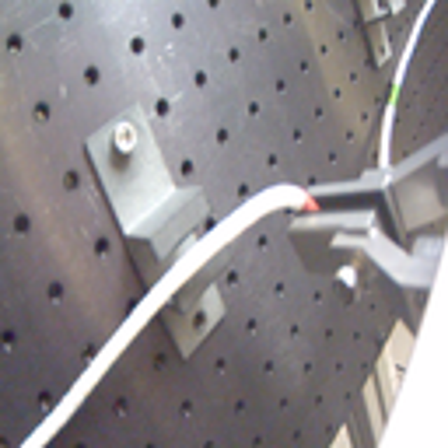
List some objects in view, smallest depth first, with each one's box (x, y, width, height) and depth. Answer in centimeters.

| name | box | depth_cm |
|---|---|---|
| grey metal bracket | [88, 105, 140, 252] | 14.3 |
| silver screw | [112, 122, 24, 32] | 14.8 |

